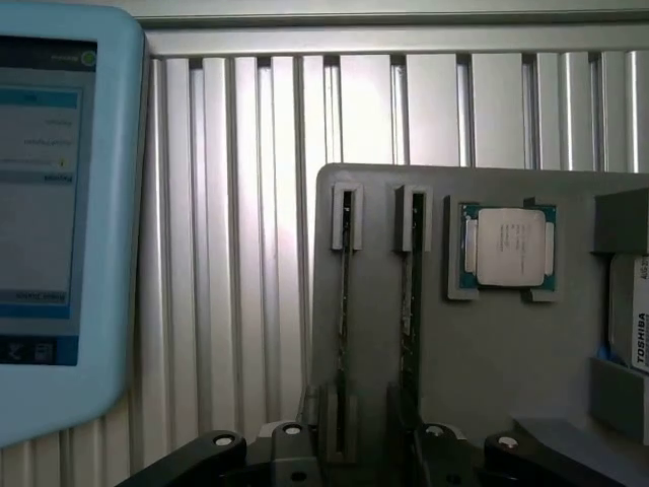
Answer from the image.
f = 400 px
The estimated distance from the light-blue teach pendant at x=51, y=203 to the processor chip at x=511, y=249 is 0.24 metres.
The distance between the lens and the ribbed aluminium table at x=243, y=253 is 0.24 metres.
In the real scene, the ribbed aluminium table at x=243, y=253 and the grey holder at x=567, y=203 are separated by 0.19 metres, point to point.
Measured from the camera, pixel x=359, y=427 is 0.23 metres away.
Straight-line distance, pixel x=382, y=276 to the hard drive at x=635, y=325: 0.13 metres.
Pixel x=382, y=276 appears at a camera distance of 0.23 metres.
